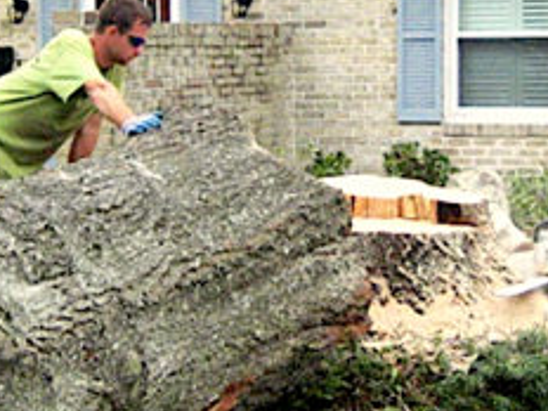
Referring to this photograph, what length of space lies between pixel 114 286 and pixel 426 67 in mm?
9917

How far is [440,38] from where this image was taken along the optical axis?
49.7 ft

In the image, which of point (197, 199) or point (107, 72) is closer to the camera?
point (197, 199)

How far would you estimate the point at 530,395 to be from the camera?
6997 mm

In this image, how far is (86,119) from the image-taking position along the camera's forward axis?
8040 millimetres

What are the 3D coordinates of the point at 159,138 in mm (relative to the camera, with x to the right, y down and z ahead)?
(-438, -257, 6813)

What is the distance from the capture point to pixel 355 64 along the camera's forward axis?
50.9 feet

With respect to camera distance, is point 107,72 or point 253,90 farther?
point 253,90

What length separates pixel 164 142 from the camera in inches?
267

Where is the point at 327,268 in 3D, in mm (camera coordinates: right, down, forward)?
(207, 243, 6916)

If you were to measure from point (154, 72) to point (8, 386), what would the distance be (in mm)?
9291

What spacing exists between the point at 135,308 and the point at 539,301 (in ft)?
10.6

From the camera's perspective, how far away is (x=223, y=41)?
14384 millimetres

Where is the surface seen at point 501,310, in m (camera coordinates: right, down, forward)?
(1.07, 0.49, 8.34)

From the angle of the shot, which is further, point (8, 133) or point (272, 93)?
point (272, 93)

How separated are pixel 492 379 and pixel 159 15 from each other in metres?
10.1

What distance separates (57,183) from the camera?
6038mm

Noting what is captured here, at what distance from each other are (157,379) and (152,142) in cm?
131

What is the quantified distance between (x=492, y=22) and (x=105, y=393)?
1038 centimetres

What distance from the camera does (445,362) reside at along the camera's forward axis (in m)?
7.29

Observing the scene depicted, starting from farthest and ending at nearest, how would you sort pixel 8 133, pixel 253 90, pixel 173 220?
pixel 253 90 → pixel 8 133 → pixel 173 220

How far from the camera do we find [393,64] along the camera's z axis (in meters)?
15.4

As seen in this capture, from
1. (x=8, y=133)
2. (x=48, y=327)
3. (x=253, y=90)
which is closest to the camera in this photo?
(x=48, y=327)
